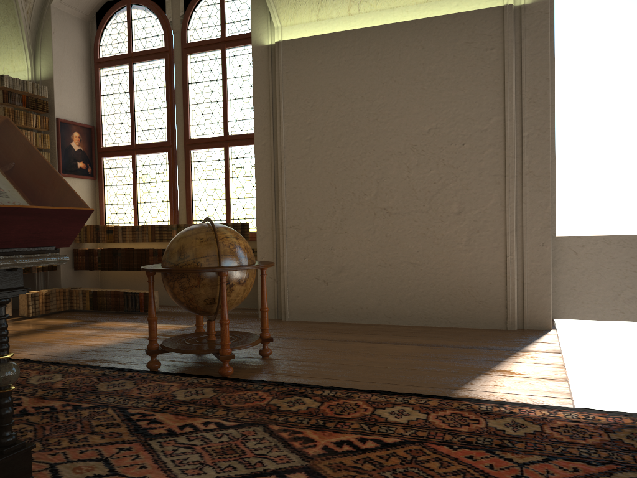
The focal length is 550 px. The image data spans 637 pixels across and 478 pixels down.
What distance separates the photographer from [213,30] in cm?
934

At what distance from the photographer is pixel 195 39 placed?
946cm

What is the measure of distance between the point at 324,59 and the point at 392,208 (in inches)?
89.6

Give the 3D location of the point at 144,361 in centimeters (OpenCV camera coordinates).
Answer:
(-176, 113, 557)

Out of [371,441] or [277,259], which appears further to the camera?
[277,259]

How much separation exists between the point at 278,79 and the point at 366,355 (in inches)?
169

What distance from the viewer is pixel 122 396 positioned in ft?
14.2

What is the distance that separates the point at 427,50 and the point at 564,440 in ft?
17.5

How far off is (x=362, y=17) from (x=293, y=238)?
3.13 metres

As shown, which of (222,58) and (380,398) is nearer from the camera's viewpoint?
(380,398)

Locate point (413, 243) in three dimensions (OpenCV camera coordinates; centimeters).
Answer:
(125, -8, 726)

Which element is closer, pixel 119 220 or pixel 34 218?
pixel 34 218

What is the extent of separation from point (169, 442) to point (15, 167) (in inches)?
70.5

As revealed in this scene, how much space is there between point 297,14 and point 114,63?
163 inches

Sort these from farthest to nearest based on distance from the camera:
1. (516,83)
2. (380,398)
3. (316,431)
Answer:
1. (516,83)
2. (380,398)
3. (316,431)

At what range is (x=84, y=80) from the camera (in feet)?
33.3

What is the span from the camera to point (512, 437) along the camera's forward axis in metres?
3.30

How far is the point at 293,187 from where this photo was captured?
7851mm

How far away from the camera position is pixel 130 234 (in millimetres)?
9331

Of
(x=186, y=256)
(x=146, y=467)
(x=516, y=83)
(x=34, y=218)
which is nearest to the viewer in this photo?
(x=34, y=218)

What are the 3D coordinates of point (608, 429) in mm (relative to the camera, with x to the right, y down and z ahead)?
(1789, 1106, 3407)

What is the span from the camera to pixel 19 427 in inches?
144

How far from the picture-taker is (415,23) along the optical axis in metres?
7.13
